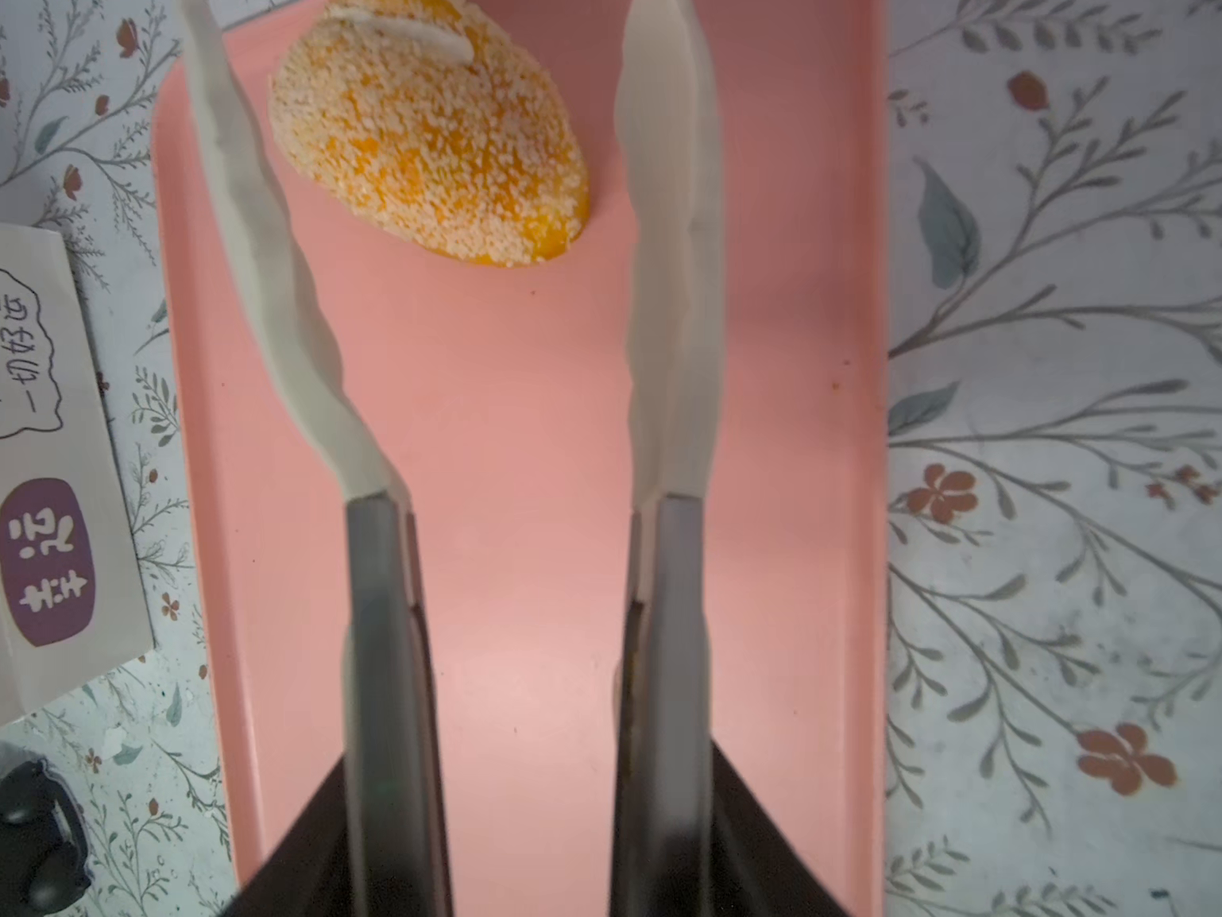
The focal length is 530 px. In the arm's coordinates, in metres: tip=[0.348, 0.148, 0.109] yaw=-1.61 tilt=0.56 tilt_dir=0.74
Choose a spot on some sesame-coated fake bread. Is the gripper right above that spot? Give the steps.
Sesame-coated fake bread: pixel (427, 129)
Spot straight below the gripper: (528, 731)
Error right in the picture ≈ -0.044 m
Error up in the picture ≈ 0.118 m
Picture right, in the arm's axes = (cos(yaw), sin(yaw)) = (cos(-1.61), sin(-1.61)) = (-0.039, -0.999)
Picture up, in the arm's axes = (-sin(yaw), cos(yaw)) = (0.999, -0.039)
Move = error right · picture right + error up · picture up = -0.044 · (-0.039, -0.999) + 0.118 · (0.999, -0.039) = (0.120, 0.039) m
New position = tip + move = (0.348, 0.148) + (0.120, 0.039) = (0.468, 0.187) m
Length of the move = √(0.120² + 0.039²) = 0.126 m
Lined up (within 0.02 m)? 0.126 ≥ 0.02, so no
